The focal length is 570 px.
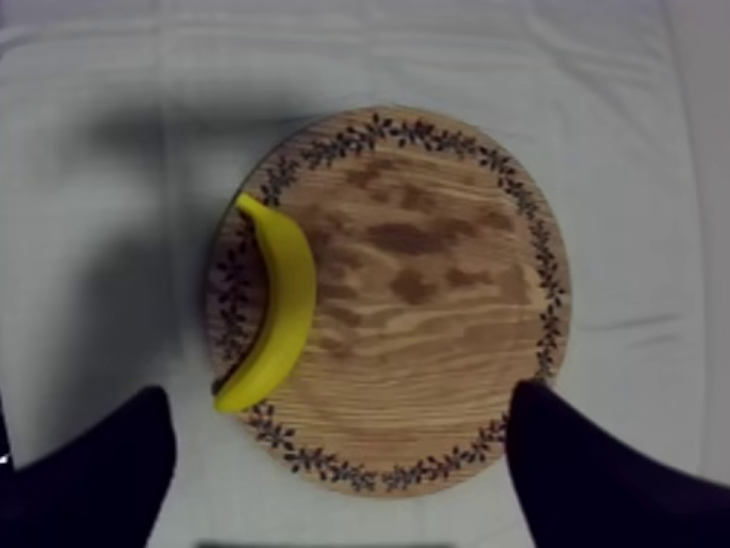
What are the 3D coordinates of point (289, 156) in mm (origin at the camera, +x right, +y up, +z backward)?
(-54, 84, -397)

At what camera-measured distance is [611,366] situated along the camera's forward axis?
0.504m

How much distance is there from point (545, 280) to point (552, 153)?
0.375 feet

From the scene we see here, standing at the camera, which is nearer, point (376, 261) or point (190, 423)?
point (190, 423)

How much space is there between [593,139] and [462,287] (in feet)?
0.662

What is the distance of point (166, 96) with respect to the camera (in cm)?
37.5

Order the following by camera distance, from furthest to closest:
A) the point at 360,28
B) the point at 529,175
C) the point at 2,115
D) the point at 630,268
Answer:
the point at 630,268
the point at 529,175
the point at 360,28
the point at 2,115

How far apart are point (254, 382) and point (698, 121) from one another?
1.760ft

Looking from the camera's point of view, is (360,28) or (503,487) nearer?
(360,28)

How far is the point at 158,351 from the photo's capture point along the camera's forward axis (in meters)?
0.376

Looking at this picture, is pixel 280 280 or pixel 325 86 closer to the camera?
pixel 280 280

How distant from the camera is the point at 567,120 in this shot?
19.09 inches

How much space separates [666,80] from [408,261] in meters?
0.371

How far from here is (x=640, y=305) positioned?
51.5 cm

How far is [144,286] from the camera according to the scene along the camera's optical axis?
37.3 cm

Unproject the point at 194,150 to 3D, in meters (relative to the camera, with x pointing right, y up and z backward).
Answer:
(-0.121, 0.087, -0.383)

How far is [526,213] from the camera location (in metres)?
0.462

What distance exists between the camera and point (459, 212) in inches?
17.67

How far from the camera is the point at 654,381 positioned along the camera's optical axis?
0.525 m

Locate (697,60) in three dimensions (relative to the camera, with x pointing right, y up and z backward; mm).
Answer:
(375, 241, -526)

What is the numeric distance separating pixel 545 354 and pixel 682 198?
24.9 cm

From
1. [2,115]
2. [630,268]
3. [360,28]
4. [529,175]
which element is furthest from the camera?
[630,268]

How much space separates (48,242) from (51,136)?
0.076m
